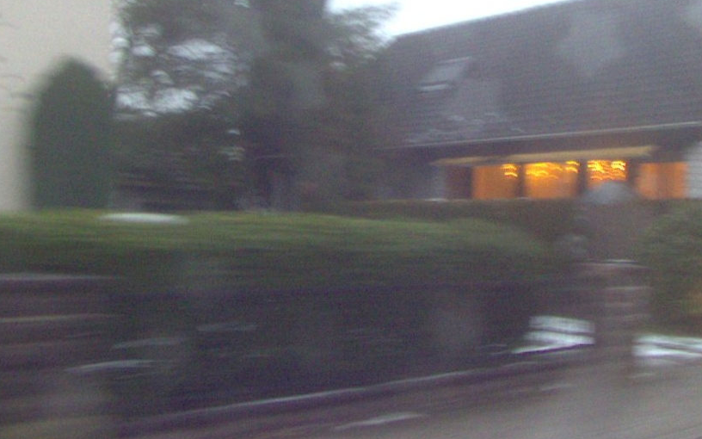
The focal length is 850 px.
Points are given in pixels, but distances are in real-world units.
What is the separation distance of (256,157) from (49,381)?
19727 mm

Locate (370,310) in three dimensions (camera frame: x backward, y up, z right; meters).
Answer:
(-6.89, -0.71, 0.15)

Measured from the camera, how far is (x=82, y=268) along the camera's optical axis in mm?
5483

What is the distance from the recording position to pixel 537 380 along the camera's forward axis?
800 cm

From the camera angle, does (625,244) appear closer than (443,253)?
No

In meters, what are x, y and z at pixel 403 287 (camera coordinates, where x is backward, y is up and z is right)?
(-7.17, -0.54, 0.44)

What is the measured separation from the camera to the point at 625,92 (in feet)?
59.5

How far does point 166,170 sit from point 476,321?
845 inches

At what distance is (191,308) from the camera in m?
5.89

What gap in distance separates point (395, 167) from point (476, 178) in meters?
2.18

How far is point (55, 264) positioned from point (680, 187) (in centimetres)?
1542

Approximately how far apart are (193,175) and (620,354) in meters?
17.2

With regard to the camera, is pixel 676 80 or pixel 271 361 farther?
pixel 676 80

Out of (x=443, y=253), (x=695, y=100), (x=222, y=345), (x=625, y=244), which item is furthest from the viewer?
(x=695, y=100)

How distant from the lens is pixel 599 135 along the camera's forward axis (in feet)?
56.8

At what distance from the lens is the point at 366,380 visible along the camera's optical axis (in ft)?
22.2

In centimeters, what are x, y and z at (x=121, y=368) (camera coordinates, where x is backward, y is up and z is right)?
(-565, -96, -153)

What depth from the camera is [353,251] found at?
267 inches

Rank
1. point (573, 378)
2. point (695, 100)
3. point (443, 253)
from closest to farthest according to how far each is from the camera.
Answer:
point (443, 253) → point (573, 378) → point (695, 100)

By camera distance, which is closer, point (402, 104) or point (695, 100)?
point (695, 100)

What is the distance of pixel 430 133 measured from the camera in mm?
21196

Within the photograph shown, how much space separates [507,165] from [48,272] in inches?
675

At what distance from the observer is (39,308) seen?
4882mm
